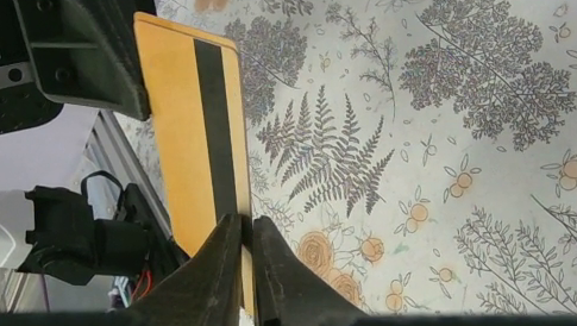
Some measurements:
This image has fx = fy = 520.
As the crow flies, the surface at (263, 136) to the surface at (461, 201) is 20.8 centimeters.
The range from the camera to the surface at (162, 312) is 7.5 centimeters.
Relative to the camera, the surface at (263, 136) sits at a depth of 47.9 centimeters.
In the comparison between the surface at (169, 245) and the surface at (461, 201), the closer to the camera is the surface at (461, 201).
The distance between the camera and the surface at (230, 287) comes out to 9.1 centimeters.
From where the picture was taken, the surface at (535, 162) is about 29.6 centimeters away.
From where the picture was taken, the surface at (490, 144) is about 31.7 centimeters away.
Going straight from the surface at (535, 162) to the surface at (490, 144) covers 2.9 centimeters.
